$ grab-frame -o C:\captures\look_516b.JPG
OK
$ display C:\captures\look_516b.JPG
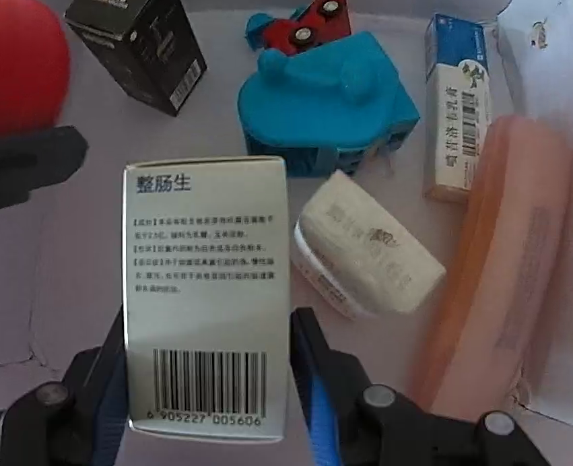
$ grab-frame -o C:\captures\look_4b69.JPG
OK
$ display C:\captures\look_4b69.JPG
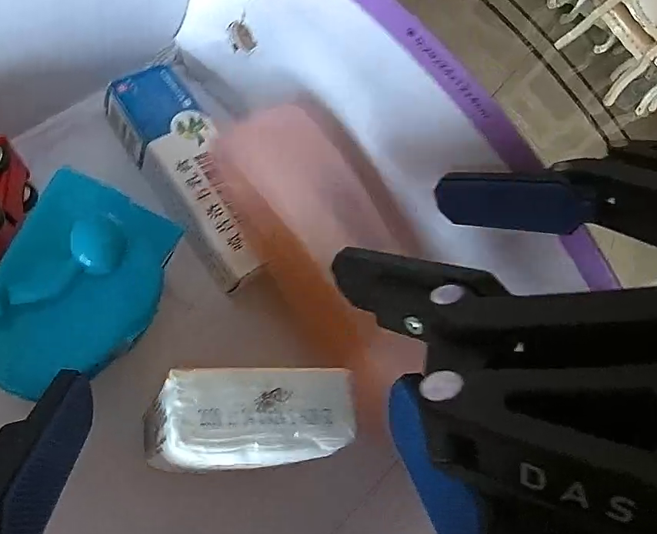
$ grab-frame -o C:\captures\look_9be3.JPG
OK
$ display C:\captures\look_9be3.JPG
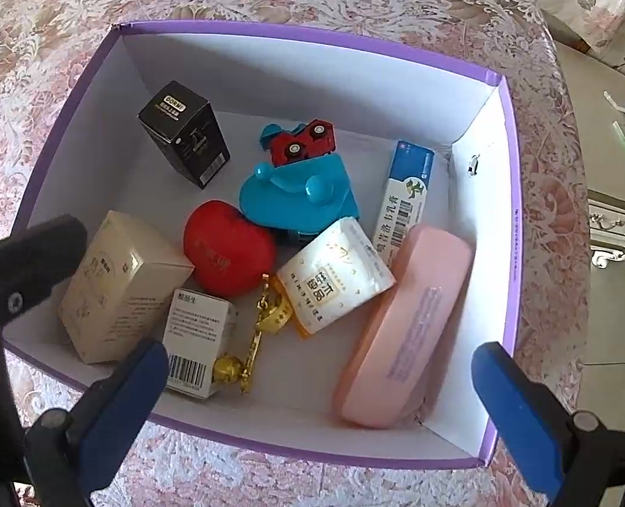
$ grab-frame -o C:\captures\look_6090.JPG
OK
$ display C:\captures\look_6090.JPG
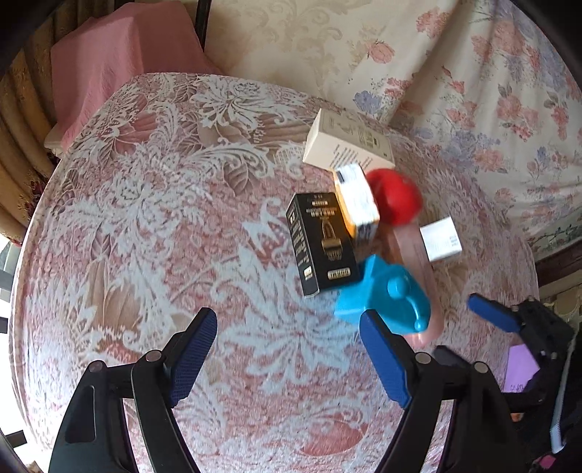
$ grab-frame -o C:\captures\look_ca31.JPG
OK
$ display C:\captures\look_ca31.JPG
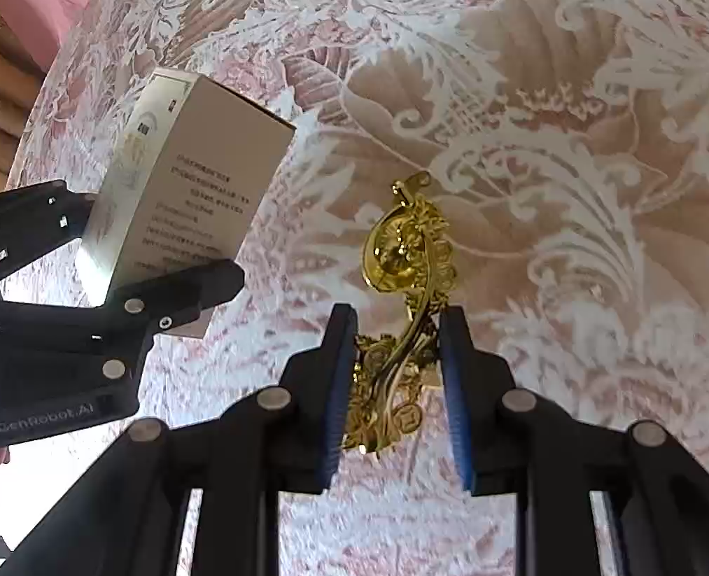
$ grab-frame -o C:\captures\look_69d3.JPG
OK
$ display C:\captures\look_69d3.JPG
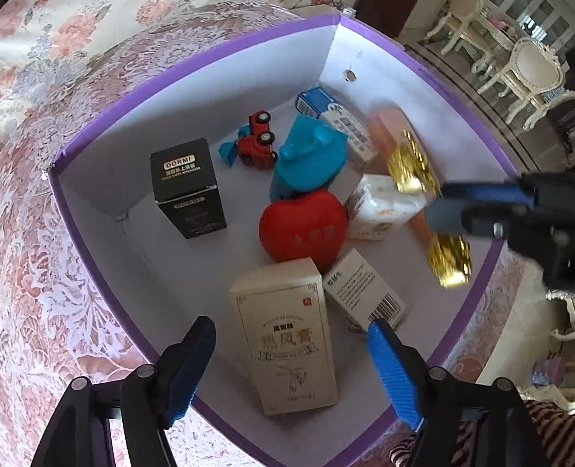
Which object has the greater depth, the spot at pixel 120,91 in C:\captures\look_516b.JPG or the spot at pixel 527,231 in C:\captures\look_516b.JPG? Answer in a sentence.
The spot at pixel 120,91 in C:\captures\look_516b.JPG, it's more distant.

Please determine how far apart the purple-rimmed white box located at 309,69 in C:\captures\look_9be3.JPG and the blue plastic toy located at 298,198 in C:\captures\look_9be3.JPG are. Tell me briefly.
roughly 3.8 in

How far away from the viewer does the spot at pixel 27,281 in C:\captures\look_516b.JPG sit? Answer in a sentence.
That's 8.1 in.

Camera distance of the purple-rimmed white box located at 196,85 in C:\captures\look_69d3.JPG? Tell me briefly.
Looks like 6.3 in.

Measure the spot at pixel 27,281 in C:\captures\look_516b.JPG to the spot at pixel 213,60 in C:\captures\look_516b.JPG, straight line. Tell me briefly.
Looks like 6.9 in.

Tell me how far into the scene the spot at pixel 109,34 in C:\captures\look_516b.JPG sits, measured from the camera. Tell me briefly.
5.7 in, roughly.

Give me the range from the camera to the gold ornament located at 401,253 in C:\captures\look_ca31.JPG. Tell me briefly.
Close to 5.1 in.

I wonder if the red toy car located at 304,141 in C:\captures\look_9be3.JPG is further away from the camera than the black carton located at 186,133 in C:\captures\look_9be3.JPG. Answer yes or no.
yes

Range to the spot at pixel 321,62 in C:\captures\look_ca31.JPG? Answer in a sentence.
The spot at pixel 321,62 in C:\captures\look_ca31.JPG sits about 8.0 in away.

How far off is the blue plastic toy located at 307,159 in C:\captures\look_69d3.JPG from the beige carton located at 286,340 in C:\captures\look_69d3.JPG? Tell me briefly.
Roughly 5.1 in in a straight line.

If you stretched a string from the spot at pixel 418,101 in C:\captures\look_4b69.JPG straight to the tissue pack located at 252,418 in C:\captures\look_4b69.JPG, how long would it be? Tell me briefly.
Best guess: 4.8 in.

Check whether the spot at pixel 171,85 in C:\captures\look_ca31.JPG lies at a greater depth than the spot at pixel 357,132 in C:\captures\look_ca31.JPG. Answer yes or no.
no

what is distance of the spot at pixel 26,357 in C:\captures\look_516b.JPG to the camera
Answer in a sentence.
The depth is 7.9 in.

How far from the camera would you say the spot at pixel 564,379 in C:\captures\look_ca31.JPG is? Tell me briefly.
About 5.6 in.

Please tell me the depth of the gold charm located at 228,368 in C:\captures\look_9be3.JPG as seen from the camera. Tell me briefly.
8.7 in or so.

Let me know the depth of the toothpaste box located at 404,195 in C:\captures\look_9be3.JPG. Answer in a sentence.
I'd say 10.7 in.

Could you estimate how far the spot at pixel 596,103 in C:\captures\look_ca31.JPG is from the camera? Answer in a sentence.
I'd say 5.7 in.

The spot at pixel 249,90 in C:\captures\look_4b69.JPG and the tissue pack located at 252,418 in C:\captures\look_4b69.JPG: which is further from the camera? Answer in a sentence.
The spot at pixel 249,90 in C:\captures\look_4b69.JPG is further.

